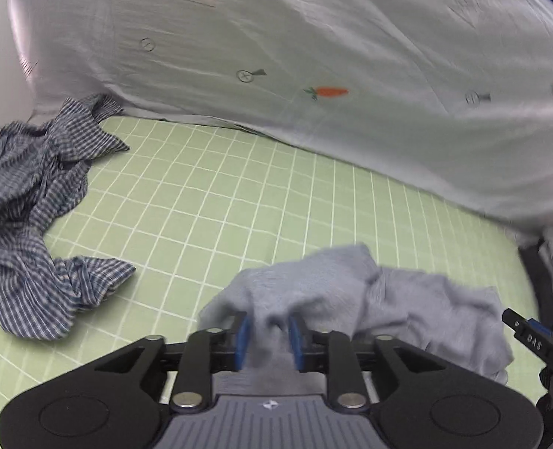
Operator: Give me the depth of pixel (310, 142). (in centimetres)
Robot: Looks like 52.8cm.
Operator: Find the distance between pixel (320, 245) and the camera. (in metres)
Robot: 0.398m.
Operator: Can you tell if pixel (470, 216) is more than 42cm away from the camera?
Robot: yes
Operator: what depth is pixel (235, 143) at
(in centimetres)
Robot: Roughly 49.6cm from the viewpoint.
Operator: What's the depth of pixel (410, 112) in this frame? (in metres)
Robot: About 0.444m.
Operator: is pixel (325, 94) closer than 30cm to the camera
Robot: no
